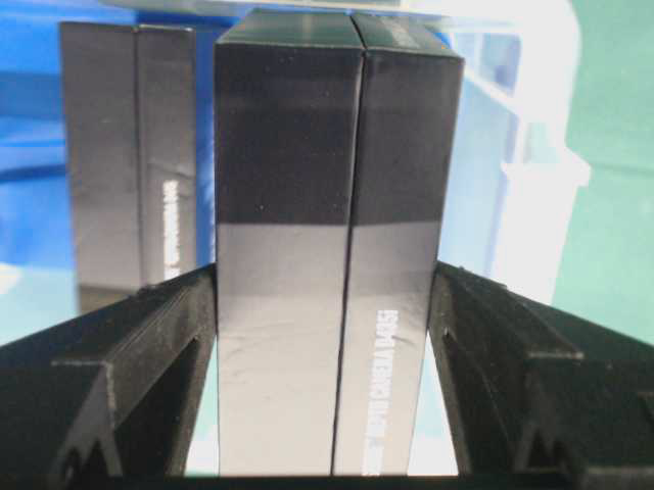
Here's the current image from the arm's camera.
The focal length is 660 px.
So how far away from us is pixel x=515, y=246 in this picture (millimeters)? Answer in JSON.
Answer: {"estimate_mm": 226}
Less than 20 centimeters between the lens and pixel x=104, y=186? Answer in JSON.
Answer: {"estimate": false}
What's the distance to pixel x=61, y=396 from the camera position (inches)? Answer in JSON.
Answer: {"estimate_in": 3.2}
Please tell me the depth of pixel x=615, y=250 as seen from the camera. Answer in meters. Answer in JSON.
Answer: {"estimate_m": 0.392}
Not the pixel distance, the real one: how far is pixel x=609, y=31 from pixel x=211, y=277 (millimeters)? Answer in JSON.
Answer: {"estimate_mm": 297}
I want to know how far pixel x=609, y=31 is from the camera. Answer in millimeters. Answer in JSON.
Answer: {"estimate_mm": 348}
